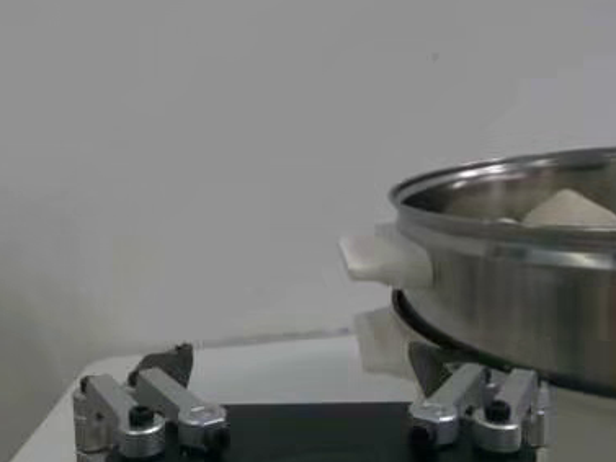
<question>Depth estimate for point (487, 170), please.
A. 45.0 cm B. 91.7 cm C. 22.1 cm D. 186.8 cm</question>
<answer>A</answer>
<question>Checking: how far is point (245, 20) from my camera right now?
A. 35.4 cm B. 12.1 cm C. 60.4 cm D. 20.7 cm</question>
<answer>C</answer>
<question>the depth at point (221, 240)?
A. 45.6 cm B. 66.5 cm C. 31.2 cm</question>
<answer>B</answer>
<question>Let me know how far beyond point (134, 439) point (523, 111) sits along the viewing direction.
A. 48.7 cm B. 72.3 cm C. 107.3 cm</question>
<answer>A</answer>
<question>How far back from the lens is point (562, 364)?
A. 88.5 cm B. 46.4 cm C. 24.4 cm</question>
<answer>C</answer>
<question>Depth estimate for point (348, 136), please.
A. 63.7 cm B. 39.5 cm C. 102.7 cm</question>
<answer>A</answer>
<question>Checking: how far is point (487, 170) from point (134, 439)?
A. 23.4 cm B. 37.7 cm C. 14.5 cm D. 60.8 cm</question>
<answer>B</answer>
